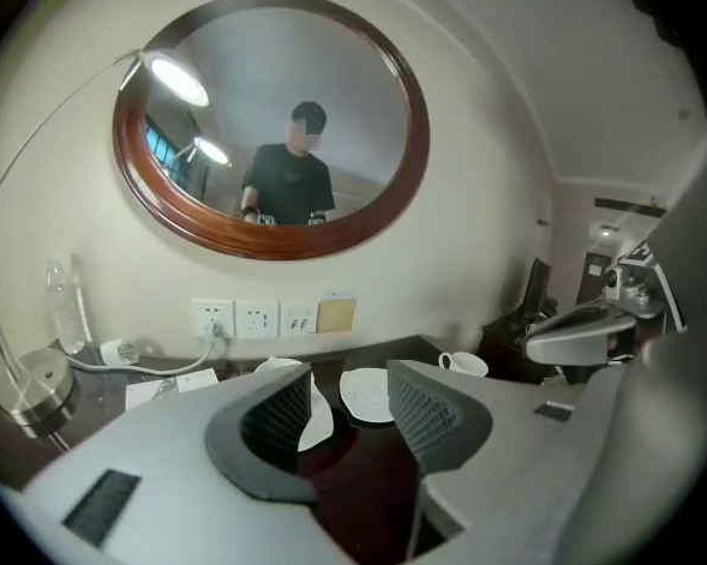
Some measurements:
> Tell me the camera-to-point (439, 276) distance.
From the viewpoint of this photo, point (439, 276) is 25.1 inches away.
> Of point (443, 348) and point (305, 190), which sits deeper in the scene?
Between point (443, 348) and point (305, 190), the more distant from the lens is point (443, 348).
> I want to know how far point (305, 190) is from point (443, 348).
A string stretched from point (305, 190) to point (443, 348) would measure 34.3 inches.
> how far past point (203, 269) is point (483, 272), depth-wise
The difference in camera distance, point (483, 272) minus point (203, 269), is 21.0 inches.
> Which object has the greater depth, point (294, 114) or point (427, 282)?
Of the two, point (294, 114) and point (427, 282), the farther is point (427, 282).
